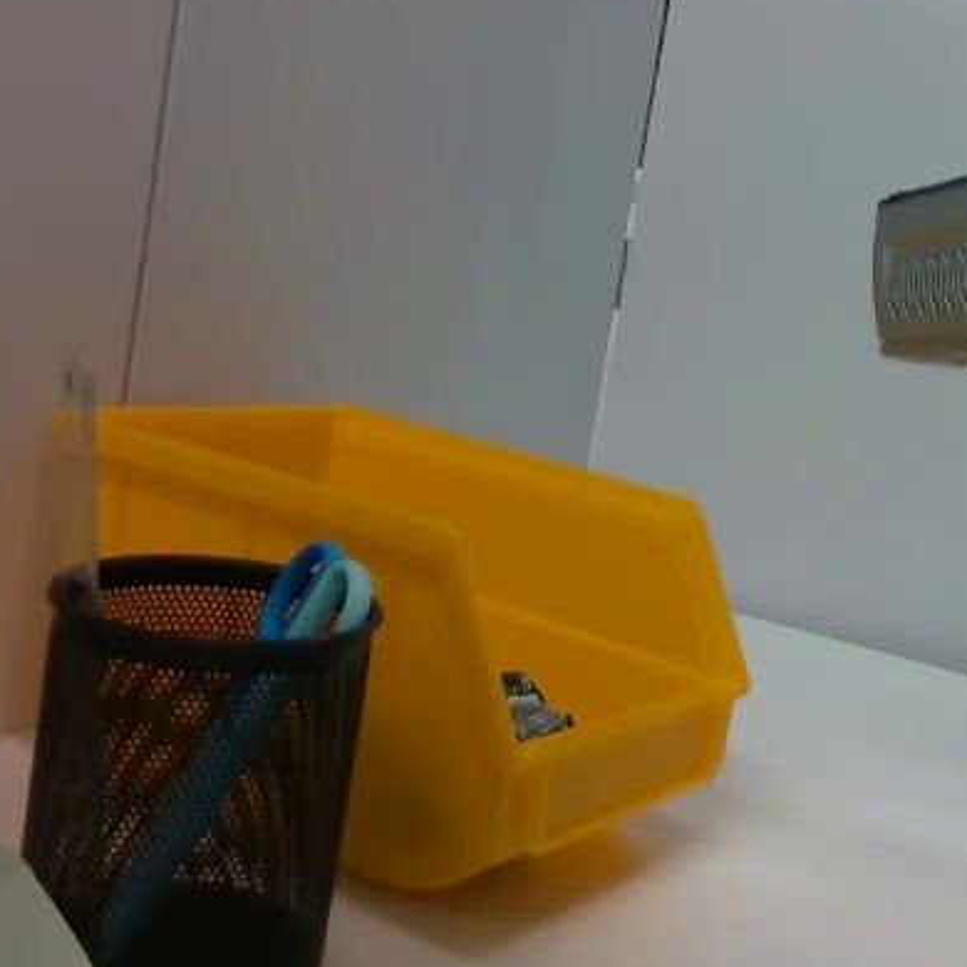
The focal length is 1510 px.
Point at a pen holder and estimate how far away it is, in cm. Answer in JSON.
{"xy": [194, 747], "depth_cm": 36.5}
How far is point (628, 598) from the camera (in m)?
0.567
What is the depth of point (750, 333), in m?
0.902
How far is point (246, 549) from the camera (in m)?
0.491
